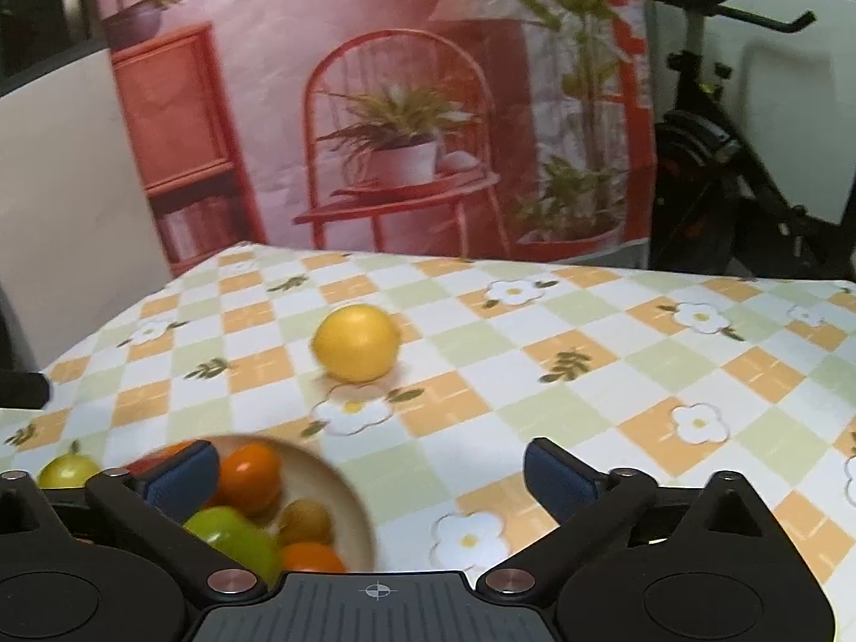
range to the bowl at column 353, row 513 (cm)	21.9
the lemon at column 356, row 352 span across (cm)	6.4
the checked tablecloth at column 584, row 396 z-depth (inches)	11.4
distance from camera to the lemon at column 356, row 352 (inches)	12.7
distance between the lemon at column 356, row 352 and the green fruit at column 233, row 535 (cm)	17.8
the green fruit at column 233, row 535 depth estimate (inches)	6.4
